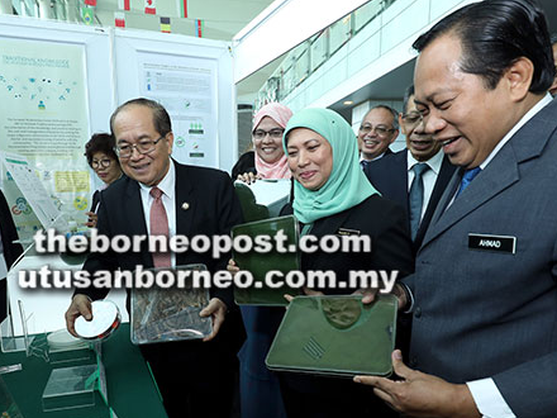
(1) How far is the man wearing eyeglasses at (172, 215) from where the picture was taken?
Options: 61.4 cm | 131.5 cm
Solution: 131.5 cm
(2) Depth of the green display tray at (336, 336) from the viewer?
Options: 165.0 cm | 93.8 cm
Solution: 93.8 cm
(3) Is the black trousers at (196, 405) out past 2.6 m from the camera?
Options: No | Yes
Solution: No
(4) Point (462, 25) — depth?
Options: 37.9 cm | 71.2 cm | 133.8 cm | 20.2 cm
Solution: 71.2 cm
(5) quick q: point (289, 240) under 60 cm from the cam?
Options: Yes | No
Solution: No
